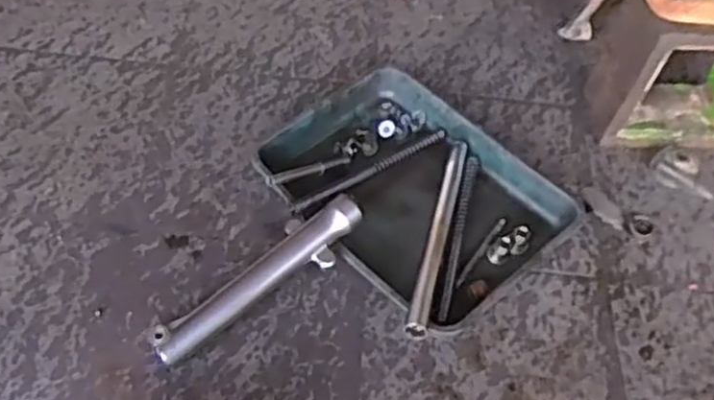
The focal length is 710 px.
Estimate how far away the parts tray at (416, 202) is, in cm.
91.1
